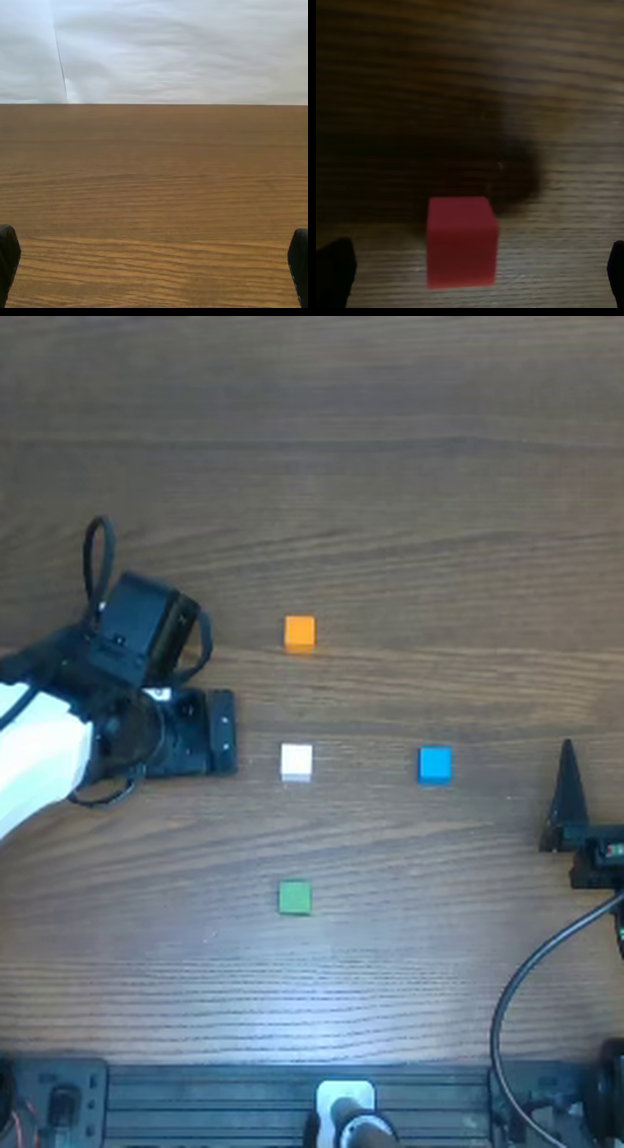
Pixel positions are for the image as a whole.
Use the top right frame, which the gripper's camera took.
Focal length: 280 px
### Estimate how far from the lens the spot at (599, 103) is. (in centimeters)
12.0 cm

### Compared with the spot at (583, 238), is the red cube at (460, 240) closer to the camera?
yes

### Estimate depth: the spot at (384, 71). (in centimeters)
10.9 cm

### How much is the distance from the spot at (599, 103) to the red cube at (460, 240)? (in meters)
0.083 m

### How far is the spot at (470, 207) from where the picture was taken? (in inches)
4.4 in

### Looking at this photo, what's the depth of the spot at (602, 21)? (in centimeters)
11.3 cm

